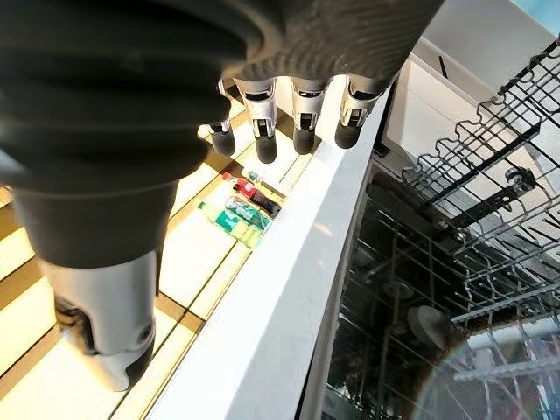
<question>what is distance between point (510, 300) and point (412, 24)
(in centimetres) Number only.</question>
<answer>35.3</answer>
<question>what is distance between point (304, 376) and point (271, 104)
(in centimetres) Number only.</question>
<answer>15.8</answer>
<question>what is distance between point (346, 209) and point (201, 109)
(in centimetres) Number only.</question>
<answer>24.1</answer>
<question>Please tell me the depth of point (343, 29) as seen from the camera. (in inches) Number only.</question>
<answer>2.8</answer>
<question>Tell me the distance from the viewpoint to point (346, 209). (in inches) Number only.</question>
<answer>11.1</answer>
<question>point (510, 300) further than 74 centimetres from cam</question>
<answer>No</answer>
